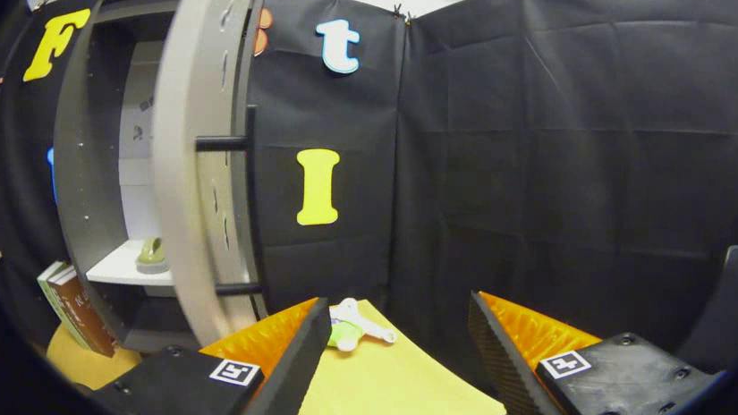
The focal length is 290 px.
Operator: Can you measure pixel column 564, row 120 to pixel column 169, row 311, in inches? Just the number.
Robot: 45.2
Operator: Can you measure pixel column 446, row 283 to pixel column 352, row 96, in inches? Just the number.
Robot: 30.3
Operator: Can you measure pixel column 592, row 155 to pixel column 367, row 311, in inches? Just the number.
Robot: 31.1
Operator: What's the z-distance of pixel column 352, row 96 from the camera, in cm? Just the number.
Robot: 88.1
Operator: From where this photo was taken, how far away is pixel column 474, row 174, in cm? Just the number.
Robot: 79.7
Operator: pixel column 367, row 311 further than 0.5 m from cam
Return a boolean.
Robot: True
